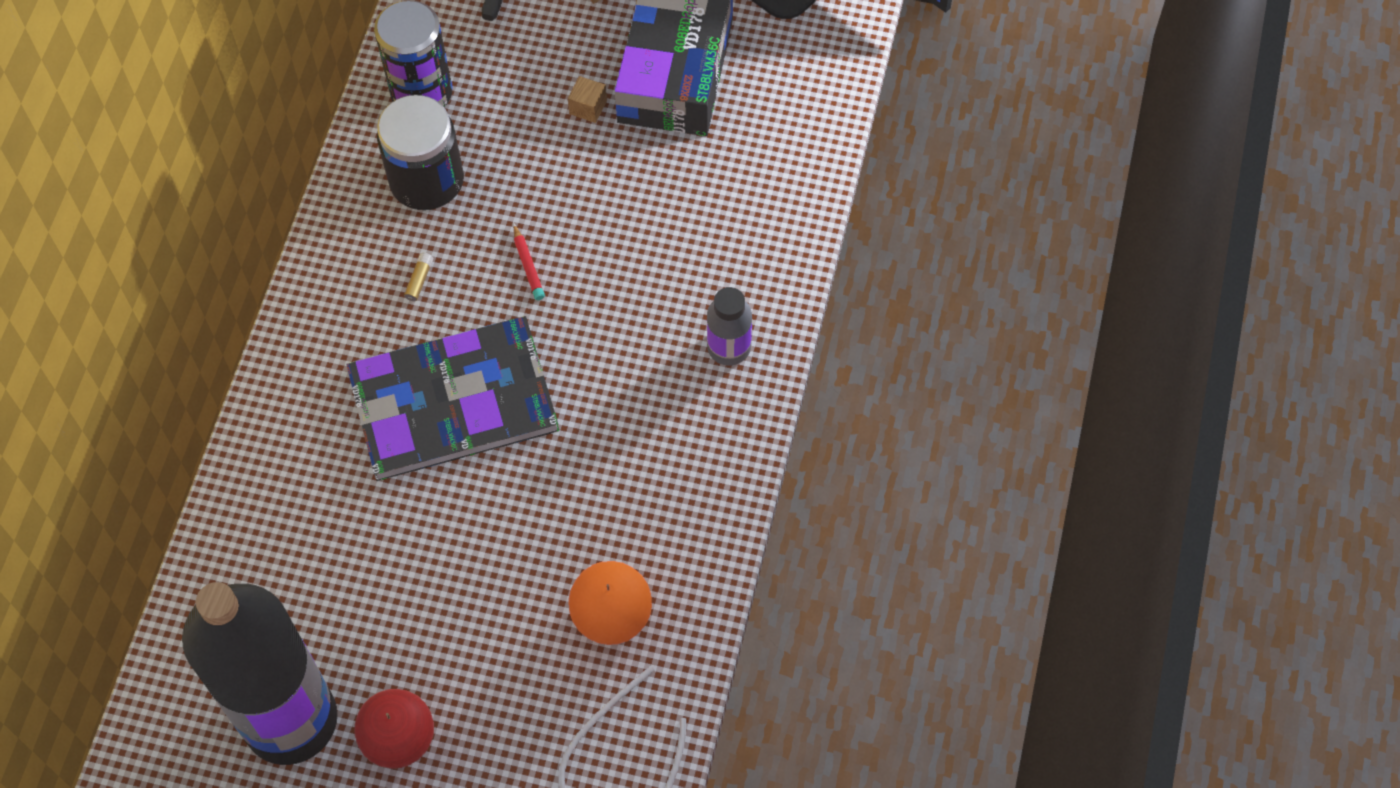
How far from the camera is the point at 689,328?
6.794 feet

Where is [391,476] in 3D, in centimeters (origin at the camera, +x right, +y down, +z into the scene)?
(-29.8, 8.0, 200.2)

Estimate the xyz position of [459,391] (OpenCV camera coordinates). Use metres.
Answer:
(-0.235, -0.002, 2.024)

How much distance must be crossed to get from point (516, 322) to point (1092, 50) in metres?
1.426

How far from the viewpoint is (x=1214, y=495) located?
157.0 cm

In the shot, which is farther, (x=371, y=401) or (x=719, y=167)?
(x=719, y=167)

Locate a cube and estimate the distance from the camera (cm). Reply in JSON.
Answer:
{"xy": [587, 99], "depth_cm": 215.5}

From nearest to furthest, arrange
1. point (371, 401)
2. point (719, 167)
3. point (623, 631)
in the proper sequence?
point (623, 631) → point (371, 401) → point (719, 167)

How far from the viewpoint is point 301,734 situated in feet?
5.977

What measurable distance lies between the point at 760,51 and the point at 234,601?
0.906 meters

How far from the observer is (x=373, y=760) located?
184.0cm

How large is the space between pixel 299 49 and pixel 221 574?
751mm

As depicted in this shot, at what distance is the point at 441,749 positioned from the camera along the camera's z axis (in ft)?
6.180

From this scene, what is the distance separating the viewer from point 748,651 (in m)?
2.744

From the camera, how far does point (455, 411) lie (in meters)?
2.015

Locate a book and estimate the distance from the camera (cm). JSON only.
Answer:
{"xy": [452, 398], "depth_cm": 202.1}

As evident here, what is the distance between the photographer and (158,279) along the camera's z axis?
216.6cm

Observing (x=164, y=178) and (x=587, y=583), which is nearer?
(x=587, y=583)

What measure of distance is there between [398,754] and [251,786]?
0.149 metres
